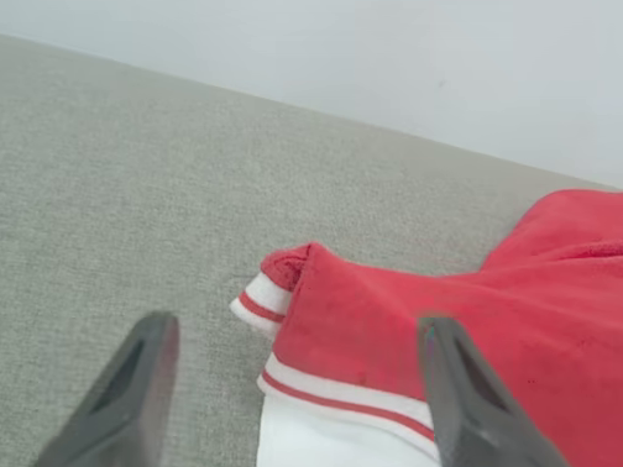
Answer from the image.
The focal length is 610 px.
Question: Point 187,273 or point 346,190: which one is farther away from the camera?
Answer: point 346,190

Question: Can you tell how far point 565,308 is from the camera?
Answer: approx. 0.242 m

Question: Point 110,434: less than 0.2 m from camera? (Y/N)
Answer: Y

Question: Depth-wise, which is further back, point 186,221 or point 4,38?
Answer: point 4,38

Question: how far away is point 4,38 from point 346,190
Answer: approx. 0.256 m

